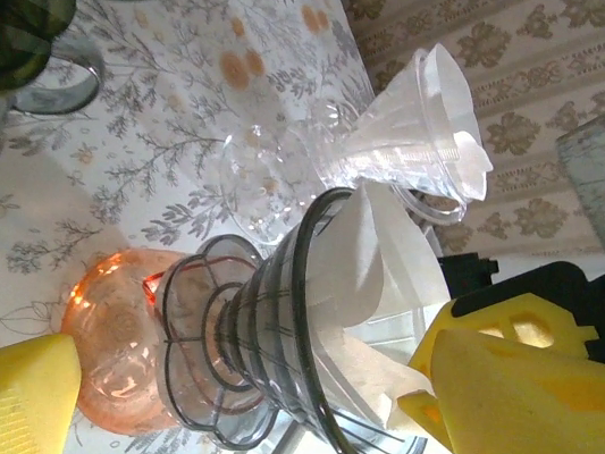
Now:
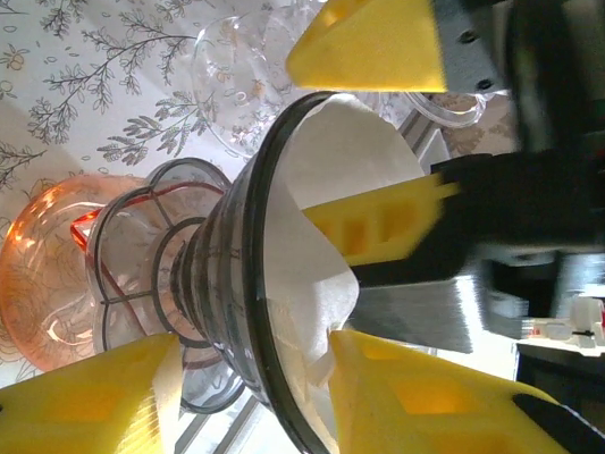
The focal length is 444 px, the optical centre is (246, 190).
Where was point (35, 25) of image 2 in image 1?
[103, 128]
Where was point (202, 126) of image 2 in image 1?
[225, 215]
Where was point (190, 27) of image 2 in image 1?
[218, 132]
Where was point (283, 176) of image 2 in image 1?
[318, 251]
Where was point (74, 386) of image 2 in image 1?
on the gripper
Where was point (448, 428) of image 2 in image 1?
on the gripper
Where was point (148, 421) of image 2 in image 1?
on the gripper
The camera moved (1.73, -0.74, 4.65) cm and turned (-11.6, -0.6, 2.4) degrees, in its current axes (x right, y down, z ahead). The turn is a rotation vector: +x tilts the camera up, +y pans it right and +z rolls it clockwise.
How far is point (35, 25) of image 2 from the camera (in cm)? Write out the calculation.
Same point in image 1: (103, 128)
Lens distortion: small
Corrected for the turn = (103, 128) rotated by (11.6, 0.6, -2.4) degrees = (97, 39)
Disparity in x = 97 - 35 = 62 px
Pixels from centre = 97 - 246 = -149 px
Depth = (focal length * move right - pixels from centre * move ahead) / disparity = (444 * 1.73 - (-149) * 4.65) / 62 = (768.12 - (-692.85)) / 62 = 1460.97 / 62 = 23.6 cm
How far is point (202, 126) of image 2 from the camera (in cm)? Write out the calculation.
Same point in image 1: (225, 215)
Lens distortion: small
Corrected for the turn = (225, 215) rotated by (11.6, 0.6, -2.4) degrees = (229, 125)
Disparity in x = 229 - 202 = 27 px
Pixels from centre = 229 - 246 = -17 px
Depth = (focal length * move right - pixels from centre * move ahead) / disparity = (444 * 1.73 - (-17) * 4.65) / 27 = (768.12 - (-79.05)) / 27 = 847.17 / 27 = 31.4 cm
